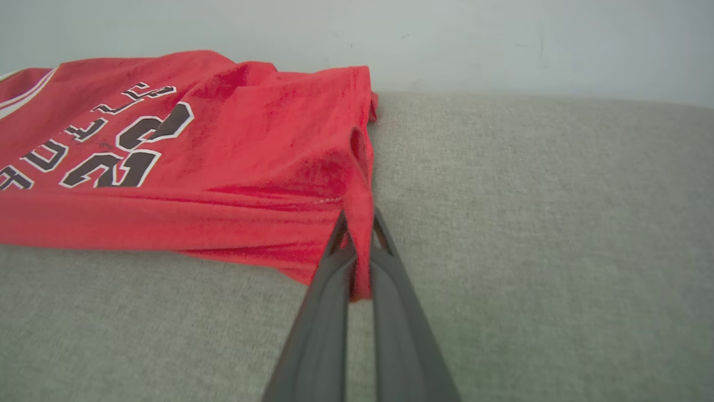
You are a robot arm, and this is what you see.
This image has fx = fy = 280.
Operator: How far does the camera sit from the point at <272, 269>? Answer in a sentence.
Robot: From the viewpoint of this photo, the point at <272, 269> is 14.7cm away.
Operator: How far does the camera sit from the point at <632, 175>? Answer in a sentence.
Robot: From the viewpoint of this photo, the point at <632, 175> is 16.9cm away.
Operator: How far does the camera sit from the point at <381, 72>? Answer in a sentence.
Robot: From the viewpoint of this photo, the point at <381, 72> is 38.4cm away.
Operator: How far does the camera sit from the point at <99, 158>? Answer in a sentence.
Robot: From the viewpoint of this photo, the point at <99, 158> is 19.6cm away.
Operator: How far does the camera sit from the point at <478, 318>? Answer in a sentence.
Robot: From the viewpoint of this photo, the point at <478, 318> is 12.7cm away.
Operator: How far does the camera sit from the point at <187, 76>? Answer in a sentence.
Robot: From the viewpoint of this photo, the point at <187, 76> is 25.6cm away.
